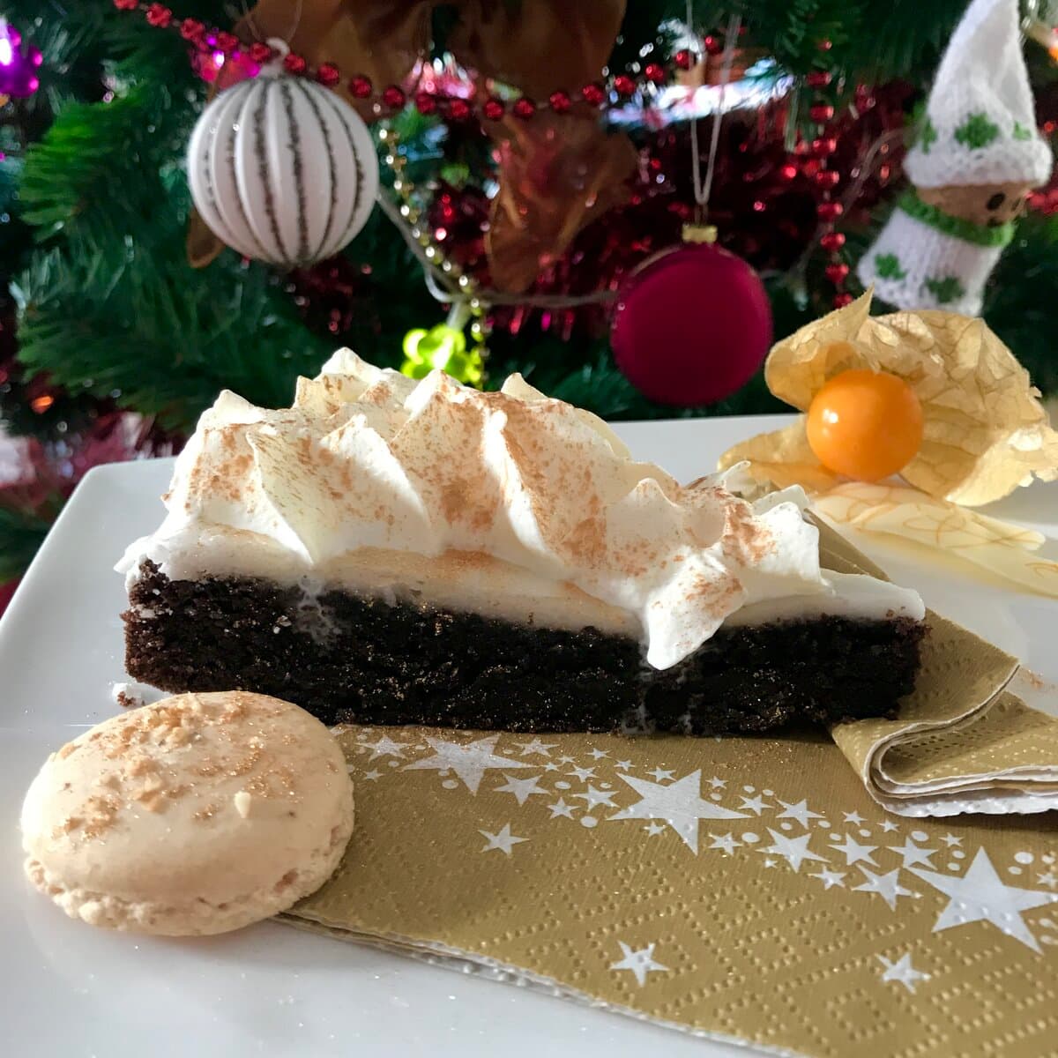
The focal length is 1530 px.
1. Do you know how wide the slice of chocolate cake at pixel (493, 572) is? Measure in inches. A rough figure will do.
2 inches
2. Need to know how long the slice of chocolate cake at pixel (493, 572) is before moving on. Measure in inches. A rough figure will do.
5 inches
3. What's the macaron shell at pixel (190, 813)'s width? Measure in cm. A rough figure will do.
4 centimeters
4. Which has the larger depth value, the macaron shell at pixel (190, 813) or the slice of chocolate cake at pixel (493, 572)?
The slice of chocolate cake
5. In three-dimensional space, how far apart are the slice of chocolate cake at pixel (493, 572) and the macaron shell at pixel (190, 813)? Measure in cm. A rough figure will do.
6 centimeters
